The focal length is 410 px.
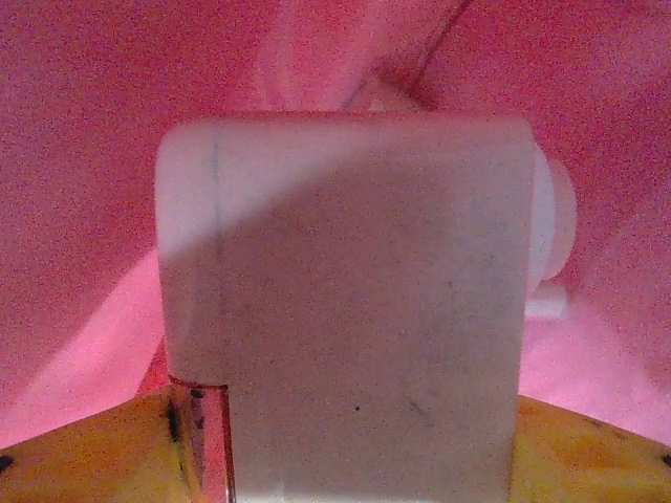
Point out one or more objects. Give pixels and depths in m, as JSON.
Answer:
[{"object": "white box-shaped container", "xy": [345, 283], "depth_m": 0.065}]

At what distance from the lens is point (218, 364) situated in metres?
0.067

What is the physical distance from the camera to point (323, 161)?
0.203 feet

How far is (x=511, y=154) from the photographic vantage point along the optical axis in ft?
0.203

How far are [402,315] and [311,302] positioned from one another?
0.015 m

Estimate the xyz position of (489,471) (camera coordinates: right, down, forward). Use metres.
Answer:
(0.027, 0.037, 0.071)

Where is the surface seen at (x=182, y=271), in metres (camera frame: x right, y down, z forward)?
(-0.024, 0.003, 0.065)

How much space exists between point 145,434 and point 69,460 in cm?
1.1

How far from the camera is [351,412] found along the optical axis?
0.069m

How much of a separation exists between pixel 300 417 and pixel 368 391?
1.2cm

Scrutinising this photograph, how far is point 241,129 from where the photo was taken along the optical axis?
2.44 inches

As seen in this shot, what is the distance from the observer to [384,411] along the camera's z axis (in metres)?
0.069

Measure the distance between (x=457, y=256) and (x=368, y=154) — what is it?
0.82 inches

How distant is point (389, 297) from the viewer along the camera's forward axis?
0.065 metres

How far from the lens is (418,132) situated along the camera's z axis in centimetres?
6.2
